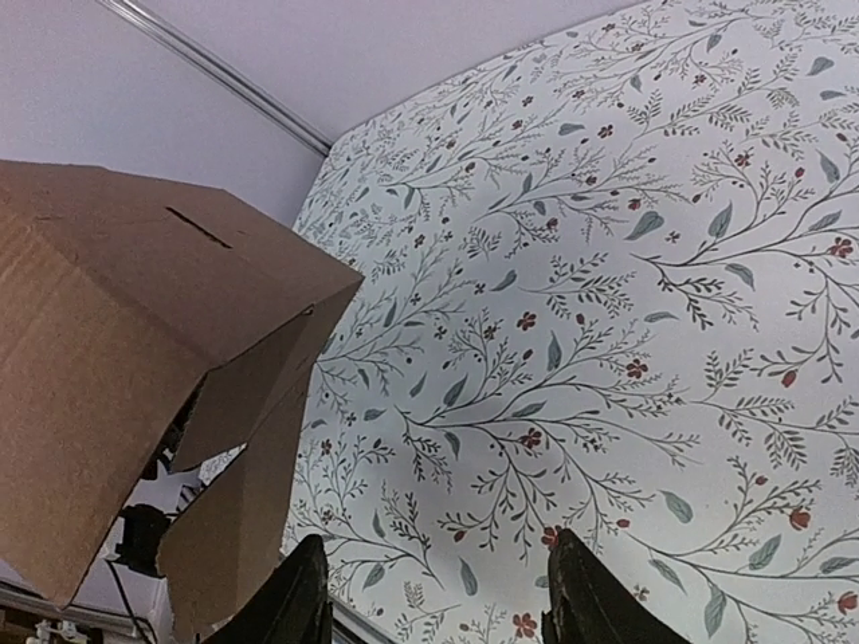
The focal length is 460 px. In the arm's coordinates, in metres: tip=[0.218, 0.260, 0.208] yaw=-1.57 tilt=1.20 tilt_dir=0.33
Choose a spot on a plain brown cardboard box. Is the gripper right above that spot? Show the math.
Plain brown cardboard box: at (153, 291)
Where the gripper would land: (654, 567)
Gap right in the picture: about -0.021 m
Gap up in the picture: about 0.044 m
Picture right, in the arm's axes = (cos(yaw), sin(yaw)) = (cos(-1.57), sin(-1.57)) = (0.001, -1.000)
Picture up, in the arm's axes = (-sin(yaw), cos(yaw)) = (1.000, 0.001)
Move = gap right * picture right + gap up * picture up = -0.021 * (0.001, -1.000) + 0.044 * (1.000, 0.001) = (0.044, 0.021) m
Target = tip + move = (0.218, 0.260) + (0.044, 0.021) = (0.262, 0.281) m
Distance to move = sqrt(0.044^2 + 0.021^2) = 0.049 m
Lined up (within 0.02 m)? 0.049 >= 0.02, so no
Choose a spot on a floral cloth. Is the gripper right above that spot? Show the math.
Floral cloth: at (597, 334)
Where the gripper would land: (654, 567)
Gap right in the picture: about -0.005 m
Gap up in the picture: about 0.164 m
Picture right, in the arm's axes = (cos(yaw), sin(yaw)) = (cos(-1.57), sin(-1.57)) = (0.001, -1.000)
Picture up, in the arm's axes = (-sin(yaw), cos(yaw)) = (1.000, 0.001)
Move = gap right * picture right + gap up * picture up = -0.005 * (0.001, -1.000) + 0.164 * (1.000, 0.001) = (0.164, 0.005) m
Target = tip + move = (0.218, 0.260) + (0.164, 0.005) = (0.382, 0.265) m
Distance to move = sqrt(0.164^2 + 0.005^2) = 0.164 m
Lined up (within 0.02 m)? 0.164 >= 0.02, so no
